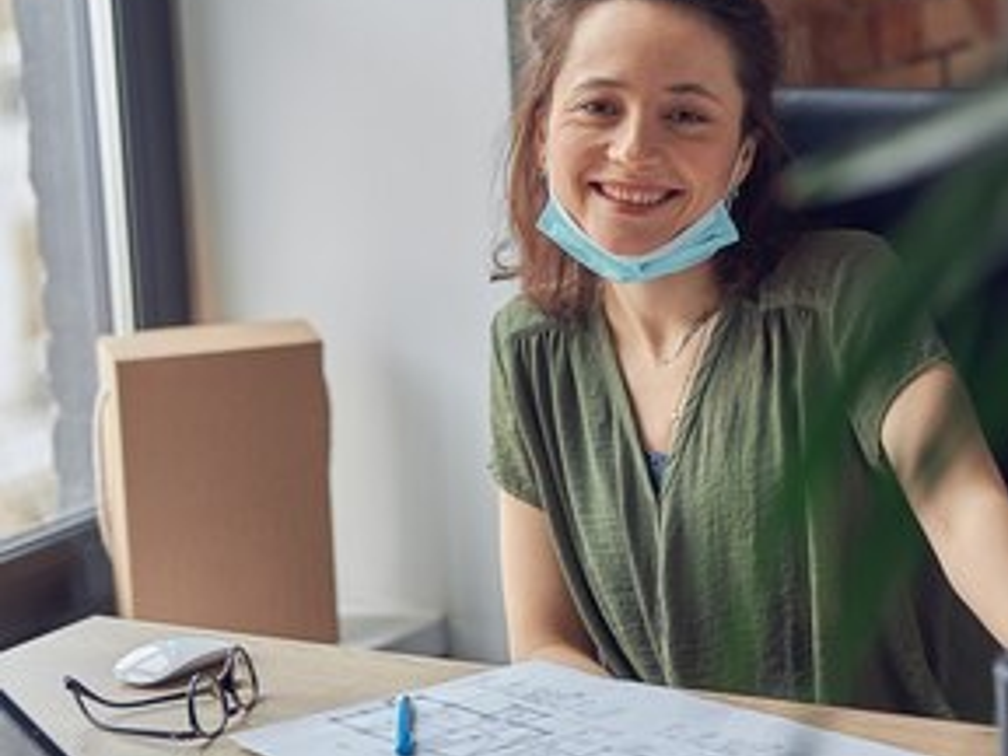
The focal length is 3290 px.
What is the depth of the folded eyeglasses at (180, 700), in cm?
237.5
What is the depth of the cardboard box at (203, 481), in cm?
351.2
